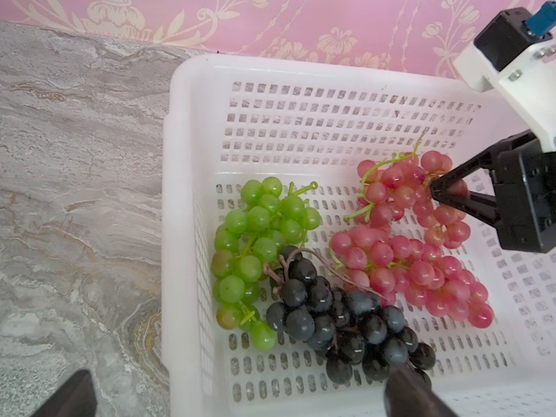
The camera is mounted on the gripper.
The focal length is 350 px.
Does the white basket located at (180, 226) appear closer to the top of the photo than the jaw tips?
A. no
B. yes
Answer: B
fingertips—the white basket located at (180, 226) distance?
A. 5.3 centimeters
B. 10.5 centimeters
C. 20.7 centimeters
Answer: B
